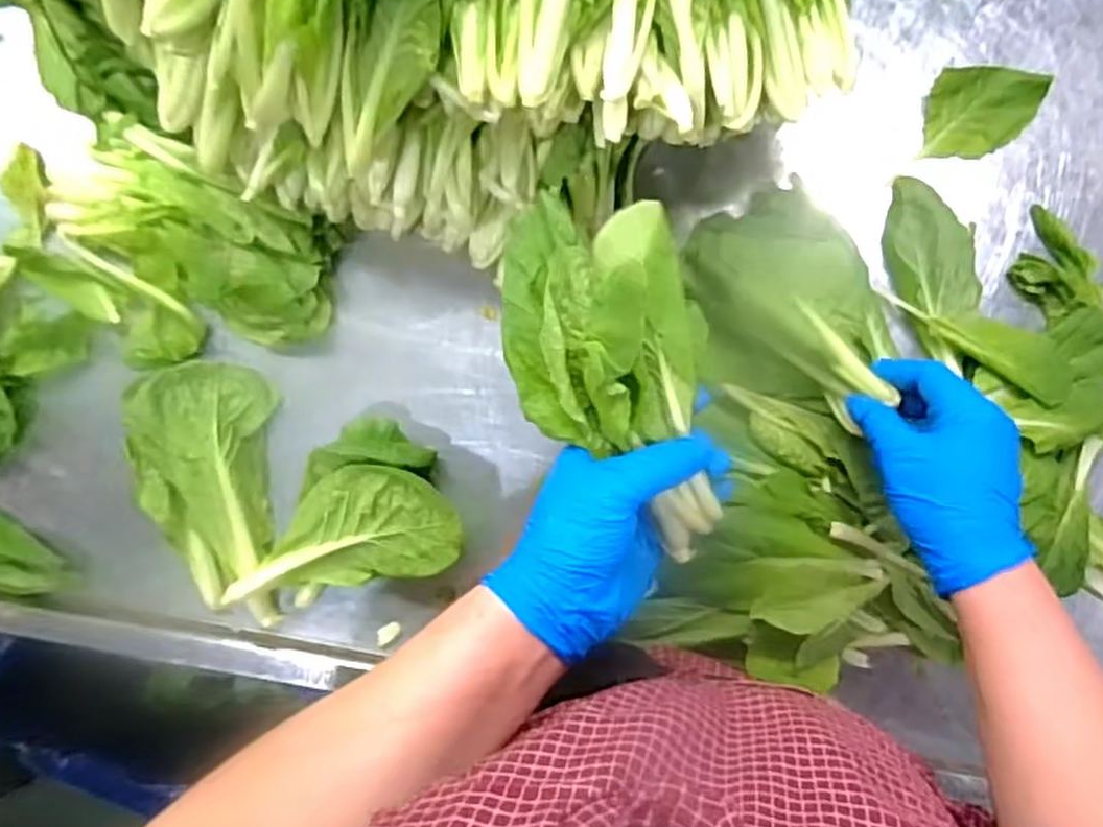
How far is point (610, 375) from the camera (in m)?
0.380
